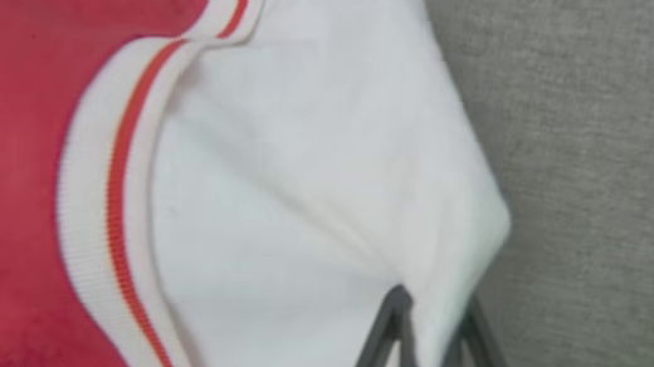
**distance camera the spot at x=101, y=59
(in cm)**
14.8

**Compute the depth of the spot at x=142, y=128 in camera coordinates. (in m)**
0.133

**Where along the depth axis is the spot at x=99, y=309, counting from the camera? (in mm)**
132

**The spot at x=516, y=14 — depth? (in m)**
0.159

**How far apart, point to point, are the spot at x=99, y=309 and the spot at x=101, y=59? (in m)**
0.055

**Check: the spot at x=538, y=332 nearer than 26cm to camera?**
yep

